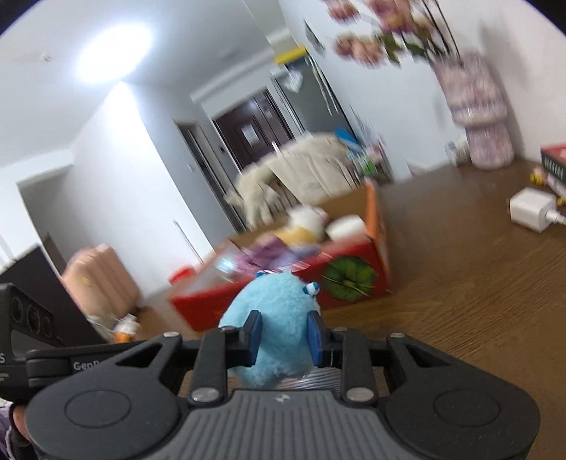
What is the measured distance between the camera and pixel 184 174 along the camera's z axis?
115.99 inches

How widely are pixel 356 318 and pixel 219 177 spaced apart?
13.849ft

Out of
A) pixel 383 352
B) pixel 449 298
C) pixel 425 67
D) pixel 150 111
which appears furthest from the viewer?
pixel 150 111

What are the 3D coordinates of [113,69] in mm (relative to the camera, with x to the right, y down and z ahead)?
(-1806, -1956, 1790)

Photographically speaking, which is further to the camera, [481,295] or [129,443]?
[481,295]

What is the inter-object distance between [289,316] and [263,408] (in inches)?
3.17

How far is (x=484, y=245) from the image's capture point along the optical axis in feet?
0.781

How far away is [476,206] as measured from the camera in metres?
0.311

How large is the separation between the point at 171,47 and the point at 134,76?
55.9 centimetres

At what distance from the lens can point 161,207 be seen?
2789 millimetres

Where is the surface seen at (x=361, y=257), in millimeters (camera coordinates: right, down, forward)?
(75, 2, 250)

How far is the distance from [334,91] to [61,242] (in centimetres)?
455.3

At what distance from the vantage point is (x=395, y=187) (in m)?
0.559

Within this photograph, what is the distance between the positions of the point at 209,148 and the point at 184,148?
2.867 ft

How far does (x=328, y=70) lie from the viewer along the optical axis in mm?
2034

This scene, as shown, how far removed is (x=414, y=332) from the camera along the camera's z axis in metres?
0.204

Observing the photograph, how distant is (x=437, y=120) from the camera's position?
2.297 ft

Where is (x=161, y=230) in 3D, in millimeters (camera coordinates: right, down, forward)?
(-1483, -299, 2911)

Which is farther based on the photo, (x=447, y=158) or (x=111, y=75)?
(x=111, y=75)

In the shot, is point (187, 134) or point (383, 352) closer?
point (383, 352)

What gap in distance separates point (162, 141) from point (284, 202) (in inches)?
94.51

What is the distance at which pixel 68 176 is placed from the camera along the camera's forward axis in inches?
105.87

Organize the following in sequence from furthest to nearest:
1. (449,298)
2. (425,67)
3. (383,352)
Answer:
(425,67), (449,298), (383,352)
